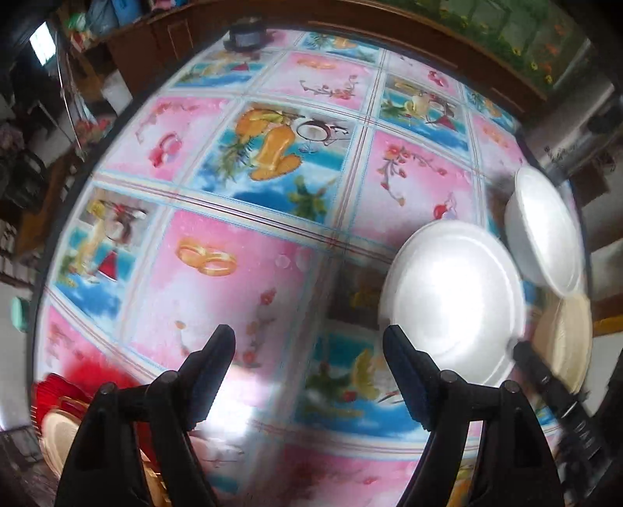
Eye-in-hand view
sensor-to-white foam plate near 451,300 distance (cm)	16
